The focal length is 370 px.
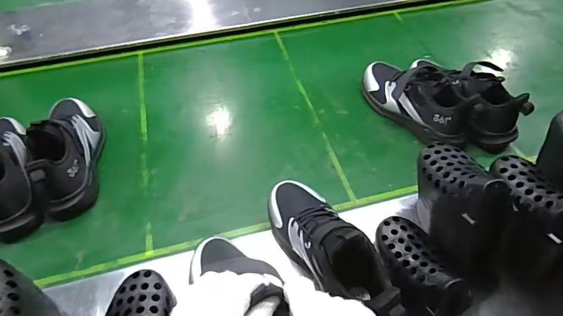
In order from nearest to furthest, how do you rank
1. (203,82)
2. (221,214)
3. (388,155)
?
(221,214)
(388,155)
(203,82)

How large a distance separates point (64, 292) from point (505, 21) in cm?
112.8

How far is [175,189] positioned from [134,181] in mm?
73

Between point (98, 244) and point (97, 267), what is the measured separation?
3.6 cm

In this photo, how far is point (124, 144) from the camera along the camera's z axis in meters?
0.702

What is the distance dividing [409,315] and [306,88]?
0.506 metres

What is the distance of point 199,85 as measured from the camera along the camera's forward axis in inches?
32.68

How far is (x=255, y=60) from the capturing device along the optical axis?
0.877m

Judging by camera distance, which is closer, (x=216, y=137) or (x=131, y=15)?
(x=216, y=137)

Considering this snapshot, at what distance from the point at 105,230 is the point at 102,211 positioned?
0.127ft

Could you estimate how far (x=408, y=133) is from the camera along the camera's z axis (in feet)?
2.398

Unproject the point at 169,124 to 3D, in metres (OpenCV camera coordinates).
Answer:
(-0.223, -0.067, 0.743)

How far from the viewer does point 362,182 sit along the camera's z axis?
0.659 metres

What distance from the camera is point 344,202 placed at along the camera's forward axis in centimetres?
61.7

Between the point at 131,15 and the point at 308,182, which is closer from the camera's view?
the point at 308,182

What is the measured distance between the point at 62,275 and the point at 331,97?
0.580 meters

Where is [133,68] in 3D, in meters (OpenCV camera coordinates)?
(-0.347, -0.212, 0.873)

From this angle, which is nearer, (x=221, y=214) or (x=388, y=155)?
(x=221, y=214)

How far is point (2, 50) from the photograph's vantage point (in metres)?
0.876

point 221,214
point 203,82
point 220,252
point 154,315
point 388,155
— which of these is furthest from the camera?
point 203,82

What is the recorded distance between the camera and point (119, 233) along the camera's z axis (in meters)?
0.585

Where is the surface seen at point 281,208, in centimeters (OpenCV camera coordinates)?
(0.0, 7.1, 52.3)

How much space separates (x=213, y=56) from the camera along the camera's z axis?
0.892 m
